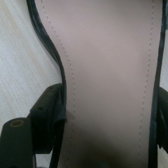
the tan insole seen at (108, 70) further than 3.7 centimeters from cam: Yes
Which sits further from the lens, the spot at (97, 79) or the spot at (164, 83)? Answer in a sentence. Looking at the spot at (164, 83) and the spot at (97, 79), the one further back is the spot at (164, 83).
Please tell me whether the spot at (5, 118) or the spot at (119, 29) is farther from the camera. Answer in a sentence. Measured from the camera, the farther of the spot at (5, 118) and the spot at (119, 29) is the spot at (5, 118).
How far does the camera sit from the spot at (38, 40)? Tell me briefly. The depth at the spot at (38, 40) is 10.5 centimeters.
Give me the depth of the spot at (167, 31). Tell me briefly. The depth of the spot at (167, 31) is 9.9 centimeters.
